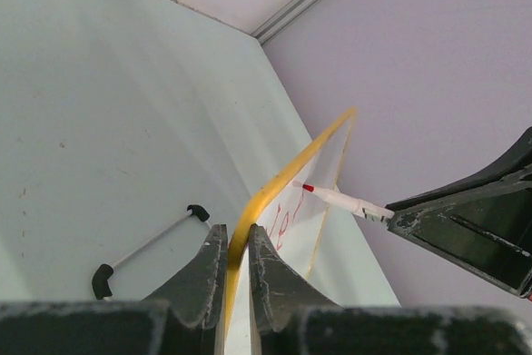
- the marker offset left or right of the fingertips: right 2.8 inches
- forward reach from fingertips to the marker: 2.4 inches
